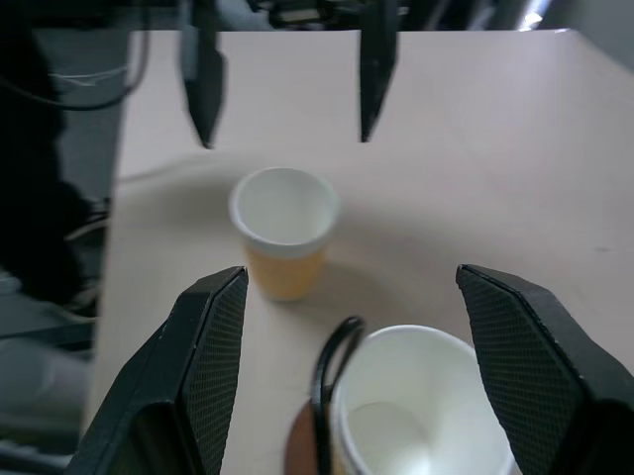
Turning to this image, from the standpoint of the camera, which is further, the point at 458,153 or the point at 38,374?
the point at 458,153

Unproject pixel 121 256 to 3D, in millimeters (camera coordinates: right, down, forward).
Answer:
(-162, 16, 330)

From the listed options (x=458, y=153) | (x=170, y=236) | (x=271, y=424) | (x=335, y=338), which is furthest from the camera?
(x=458, y=153)

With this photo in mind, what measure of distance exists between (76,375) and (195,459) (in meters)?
0.425

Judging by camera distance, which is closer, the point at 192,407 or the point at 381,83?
the point at 192,407

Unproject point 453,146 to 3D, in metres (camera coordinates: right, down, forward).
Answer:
(0.170, -0.110, 0.469)

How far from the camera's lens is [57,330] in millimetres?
916

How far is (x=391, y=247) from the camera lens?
359 mm

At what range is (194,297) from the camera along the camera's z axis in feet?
0.260

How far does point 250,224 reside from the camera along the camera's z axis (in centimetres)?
28.7

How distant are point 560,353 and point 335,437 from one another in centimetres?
11.7

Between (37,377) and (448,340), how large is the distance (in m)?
0.390

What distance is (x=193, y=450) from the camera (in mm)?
63

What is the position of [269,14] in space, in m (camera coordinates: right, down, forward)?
(-0.023, -0.122, 0.211)

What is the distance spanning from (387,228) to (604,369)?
0.315 m

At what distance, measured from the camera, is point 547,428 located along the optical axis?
0.215 feet

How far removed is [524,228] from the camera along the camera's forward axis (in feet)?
1.295

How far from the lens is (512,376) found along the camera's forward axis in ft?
0.250

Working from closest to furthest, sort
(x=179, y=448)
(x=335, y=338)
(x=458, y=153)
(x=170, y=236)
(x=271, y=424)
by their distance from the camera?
(x=179, y=448), (x=335, y=338), (x=271, y=424), (x=170, y=236), (x=458, y=153)

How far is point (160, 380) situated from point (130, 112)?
46.1 centimetres

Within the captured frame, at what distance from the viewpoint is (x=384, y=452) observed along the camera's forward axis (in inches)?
9.78

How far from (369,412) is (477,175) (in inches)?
11.77

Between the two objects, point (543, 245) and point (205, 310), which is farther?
point (543, 245)
